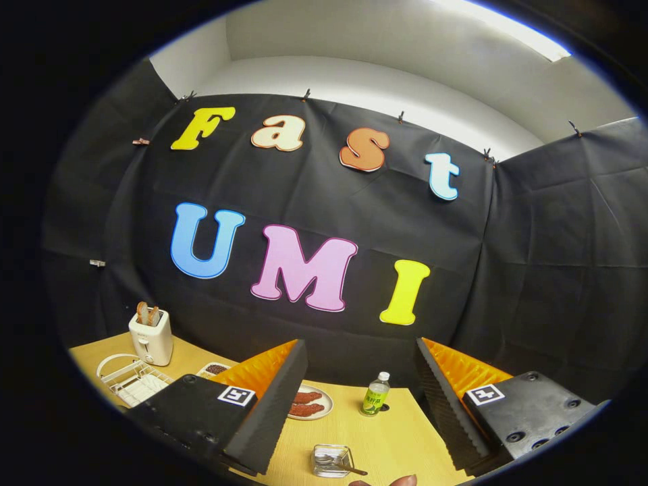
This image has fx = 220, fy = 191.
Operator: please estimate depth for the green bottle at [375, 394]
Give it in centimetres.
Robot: Roughly 45.6 centimetres.
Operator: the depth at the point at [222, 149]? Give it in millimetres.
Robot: 831 millimetres or so.
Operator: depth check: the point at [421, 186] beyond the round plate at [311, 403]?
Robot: Yes
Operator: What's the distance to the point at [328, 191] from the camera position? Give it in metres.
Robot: I'd say 0.840 metres.
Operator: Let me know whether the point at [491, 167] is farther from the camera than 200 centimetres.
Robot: No
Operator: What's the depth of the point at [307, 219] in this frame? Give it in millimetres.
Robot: The depth is 825 millimetres.
